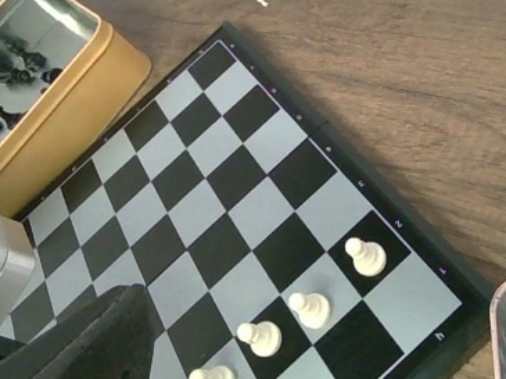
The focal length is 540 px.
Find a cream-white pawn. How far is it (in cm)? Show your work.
Location: (312, 307)
Endpoints: (293, 310), (330, 310)
Size in pixels = 330 - 293 = 37 px
True size: about 1.8 cm
Depth = focal length * true size / size in pixels = 540 * 1.8 / 37 = 26.3 cm
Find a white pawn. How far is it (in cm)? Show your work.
Location: (262, 335)
Endpoints: (239, 338), (280, 338)
Size in pixels = 280 - 239 = 41 px
True size: about 2.0 cm
Depth = focal length * true size / size in pixels = 540 * 2.0 / 41 = 26.3 cm
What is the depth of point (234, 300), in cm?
28.0
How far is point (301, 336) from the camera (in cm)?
25.4
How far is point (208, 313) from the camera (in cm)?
28.3
